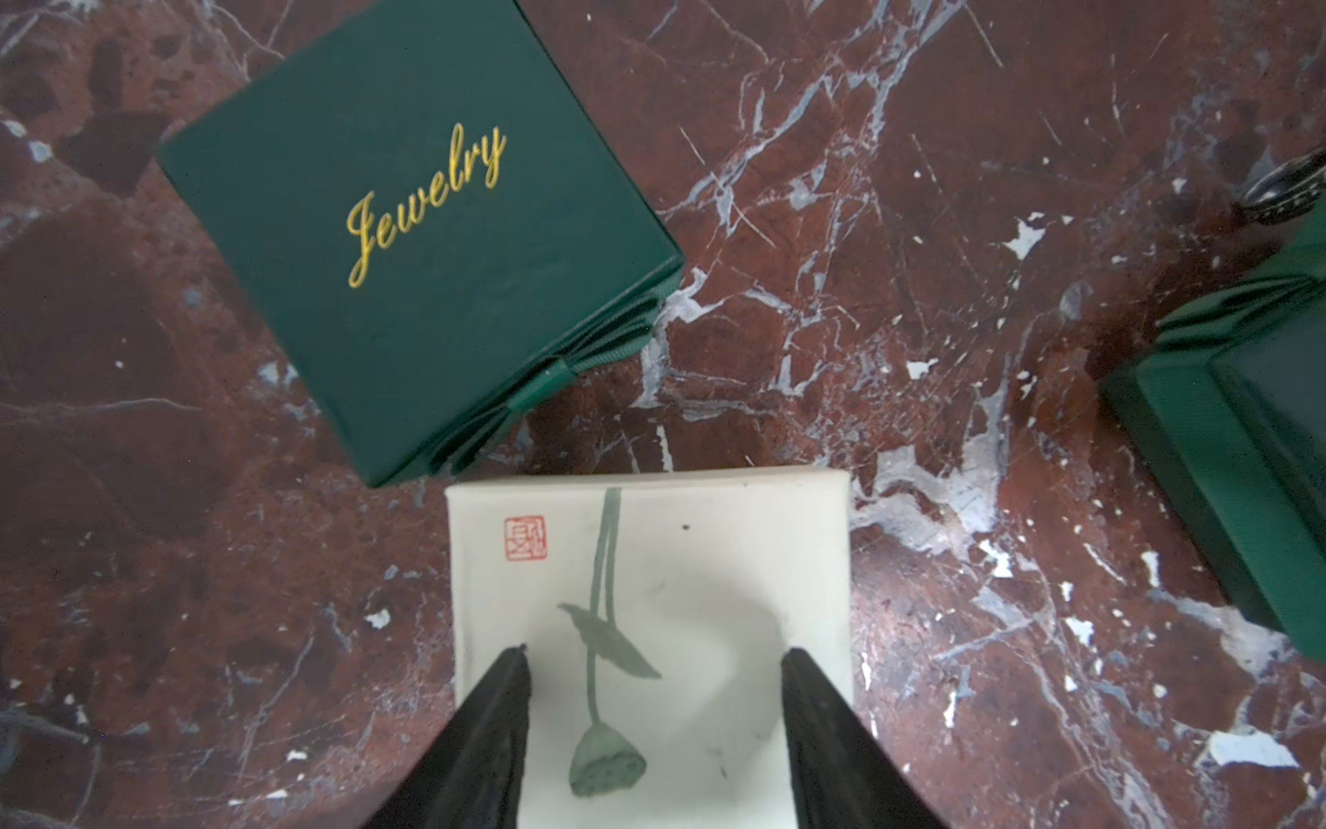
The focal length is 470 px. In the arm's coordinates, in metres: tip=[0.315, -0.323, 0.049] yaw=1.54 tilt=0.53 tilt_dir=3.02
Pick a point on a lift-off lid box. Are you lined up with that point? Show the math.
Lift-off lid box: at (683, 560)
Where the gripper would land: (660, 669)
Gap right in the image ≈ 0.005 m
Gap up in the image ≈ 0.021 m
Image right, in the arm's axes = (cos(yaw), sin(yaw)) = (cos(1.54), sin(1.54)) = (0.031, 1.000)
Image up, in the arm's axes = (-sin(yaw), cos(yaw)) = (-1.000, 0.031)
Move = gap right × image right + gap up × image up = 0.005 × (0.031, 1.000) + 0.021 × (-1.000, 0.031) = (-0.021, 0.006) m
New position = tip + move = (0.315, -0.323) + (-0.021, 0.006) = (0.294, -0.317) m
Distance to move = √((-0.021)² + 0.006²) = 0.022 m
Lined up (within 0.02 m)? 0.022 ≥ 0.02, so no
